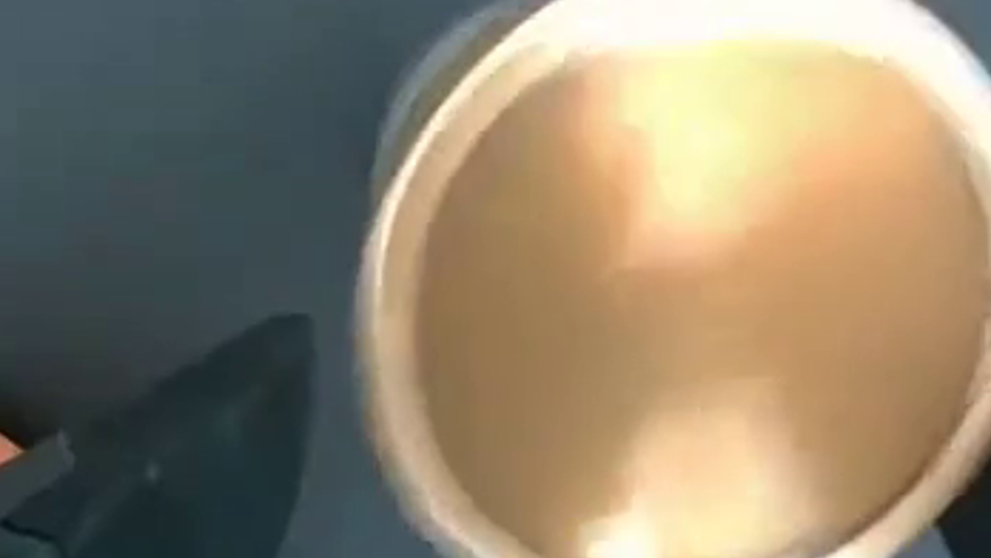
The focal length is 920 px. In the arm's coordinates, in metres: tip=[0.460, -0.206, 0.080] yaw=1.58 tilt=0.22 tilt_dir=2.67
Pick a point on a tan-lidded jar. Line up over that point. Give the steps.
Tan-lidded jar: at (699, 317)
Where the gripper would land: (610, 348)
Offset right in the picture ≈ 0.003 m
Offset up in the picture ≈ 0.012 m
Picture right, in the arm's axes = (cos(yaw), sin(yaw)) = (cos(1.58), sin(1.58)) = (-0.009, 1.000)
Picture up, in the arm's axes = (-sin(yaw), cos(yaw)) = (-1.000, -0.009)
Move = offset right × picture right + offset up × picture up = 0.003 × (-0.009, 1.000) + 0.012 × (-1.000, -0.009) = (-0.012, 0.003) m
Target = tip + move = (0.460, -0.206) + (-0.012, 0.003) = (0.448, -0.203) m
Distance to move = √((-0.012)² + 0.003²) = 0.012 m
Already lined up (within 0.02 m)? 0.012 < 0.02, so yes
